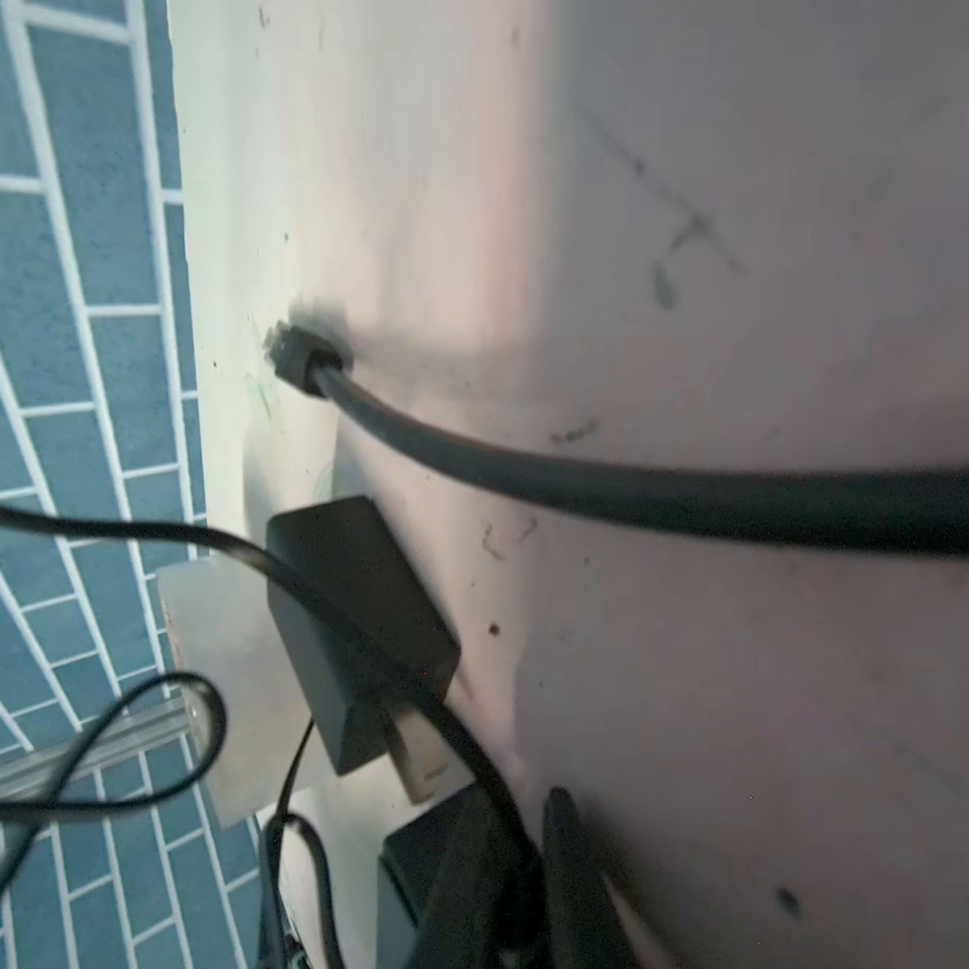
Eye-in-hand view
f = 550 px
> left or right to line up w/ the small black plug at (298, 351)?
left
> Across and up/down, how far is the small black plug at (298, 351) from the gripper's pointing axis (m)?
left 0.050 and up 0.060
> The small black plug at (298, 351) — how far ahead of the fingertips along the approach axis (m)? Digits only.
0.071
